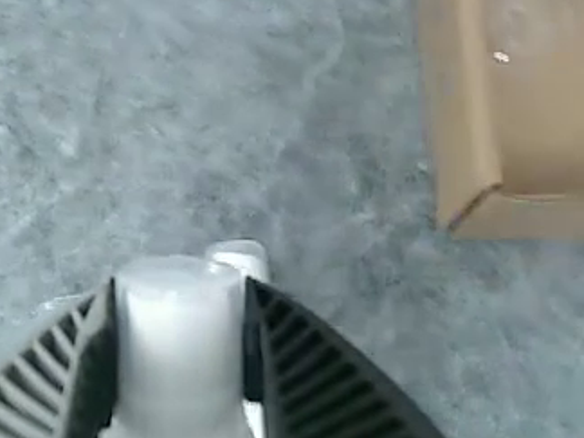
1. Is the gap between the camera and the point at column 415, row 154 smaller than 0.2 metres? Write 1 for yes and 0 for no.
0
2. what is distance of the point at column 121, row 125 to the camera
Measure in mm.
310 millimetres
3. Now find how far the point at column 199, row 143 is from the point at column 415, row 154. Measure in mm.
81 millimetres
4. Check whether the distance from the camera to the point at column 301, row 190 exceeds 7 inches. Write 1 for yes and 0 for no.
1
